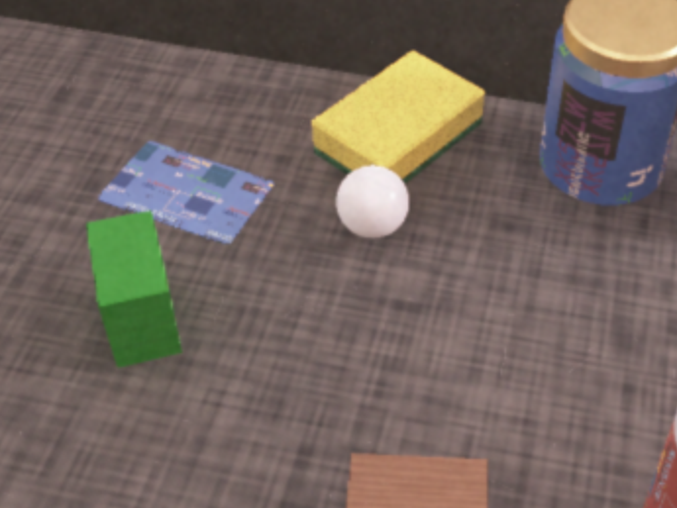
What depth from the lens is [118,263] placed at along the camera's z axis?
0.537 meters

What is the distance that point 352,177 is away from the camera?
59.1 centimetres

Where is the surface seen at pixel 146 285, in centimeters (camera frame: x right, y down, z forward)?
(-9.0, 1.5, 52.8)

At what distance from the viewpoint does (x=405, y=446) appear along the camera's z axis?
0.521 meters

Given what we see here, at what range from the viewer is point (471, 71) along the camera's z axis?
1.114 m

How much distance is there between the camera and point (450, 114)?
636mm

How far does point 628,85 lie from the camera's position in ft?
1.798

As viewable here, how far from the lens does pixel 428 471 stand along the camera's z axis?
44.7 centimetres

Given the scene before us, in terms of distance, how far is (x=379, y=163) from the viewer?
0.612 metres

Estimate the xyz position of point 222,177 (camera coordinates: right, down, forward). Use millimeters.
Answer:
(-67, -45, 645)

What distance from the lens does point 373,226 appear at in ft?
1.925
